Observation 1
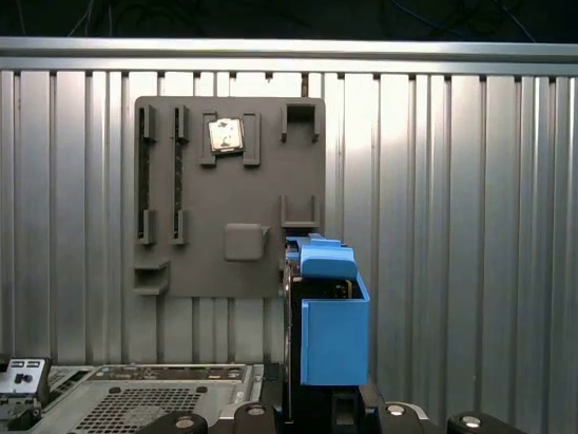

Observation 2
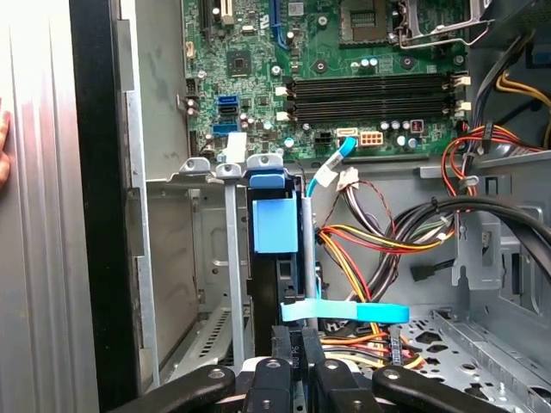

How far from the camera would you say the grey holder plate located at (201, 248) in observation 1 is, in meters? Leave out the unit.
0.46

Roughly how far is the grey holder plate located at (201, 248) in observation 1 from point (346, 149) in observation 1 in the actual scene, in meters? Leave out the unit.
0.19

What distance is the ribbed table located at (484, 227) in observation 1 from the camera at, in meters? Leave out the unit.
0.46

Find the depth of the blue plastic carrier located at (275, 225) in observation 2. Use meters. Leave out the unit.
0.16

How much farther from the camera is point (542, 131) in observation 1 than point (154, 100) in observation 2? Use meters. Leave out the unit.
0.23

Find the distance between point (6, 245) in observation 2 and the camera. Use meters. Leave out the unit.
0.34

